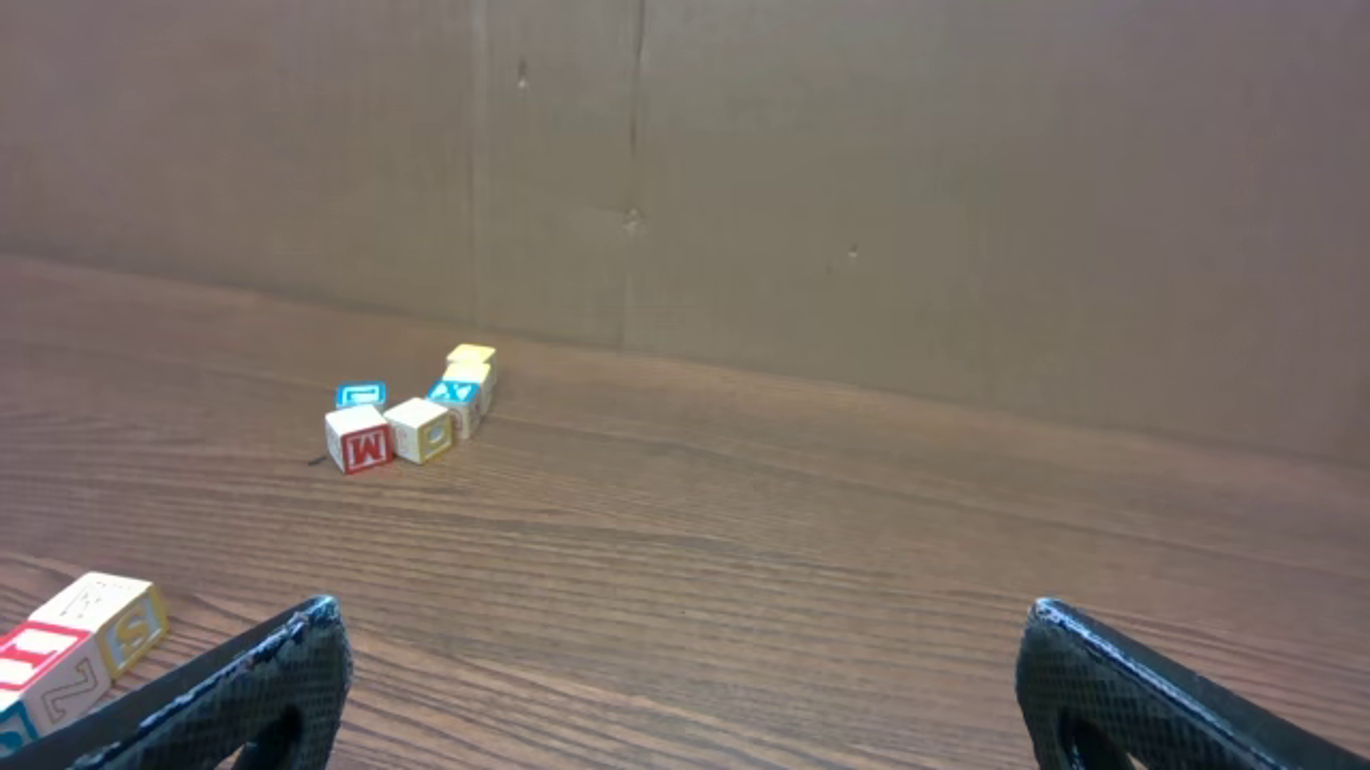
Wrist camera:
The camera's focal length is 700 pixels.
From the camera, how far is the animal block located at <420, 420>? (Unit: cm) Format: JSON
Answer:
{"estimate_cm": 44.8}
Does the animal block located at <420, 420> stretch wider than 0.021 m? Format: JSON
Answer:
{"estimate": true}
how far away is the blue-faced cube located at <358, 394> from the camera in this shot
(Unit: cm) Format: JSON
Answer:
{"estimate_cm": 46.7}
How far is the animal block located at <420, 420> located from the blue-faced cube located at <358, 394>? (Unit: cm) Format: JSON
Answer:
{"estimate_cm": 5.5}
